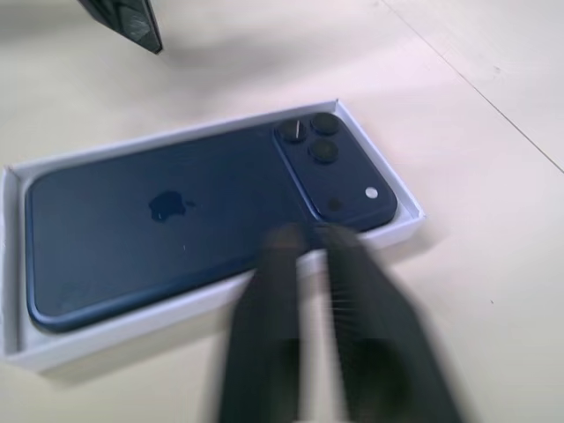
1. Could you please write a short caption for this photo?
Smartphone resting in an open box
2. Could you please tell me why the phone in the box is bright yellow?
The phone is actually dark blue, not bright yellow.
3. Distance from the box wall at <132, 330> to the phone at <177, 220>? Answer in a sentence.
The distance is about 43 millimeters.
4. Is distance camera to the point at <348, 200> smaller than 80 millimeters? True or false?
False
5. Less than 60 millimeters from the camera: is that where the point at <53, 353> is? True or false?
False
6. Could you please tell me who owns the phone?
I'm sorry, but I can't tell who owns the phone from this photo.
